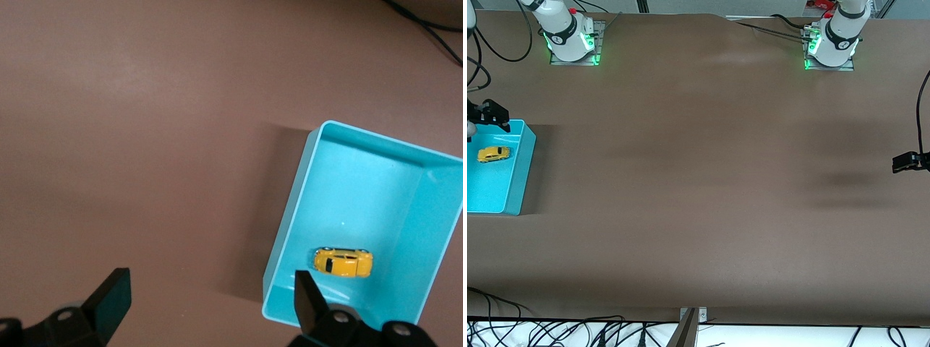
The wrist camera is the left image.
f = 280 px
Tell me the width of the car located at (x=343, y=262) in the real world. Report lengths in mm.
Somewhere near 47 millimeters.
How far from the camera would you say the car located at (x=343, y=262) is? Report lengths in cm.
Approximately 48.9 centimeters.
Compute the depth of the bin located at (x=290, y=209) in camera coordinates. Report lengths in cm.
It's roughly 44.2 centimeters from the lens.
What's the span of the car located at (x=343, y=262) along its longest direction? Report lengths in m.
Around 0.104 meters long.
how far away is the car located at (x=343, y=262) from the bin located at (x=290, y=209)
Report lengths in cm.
~15.0 centimeters
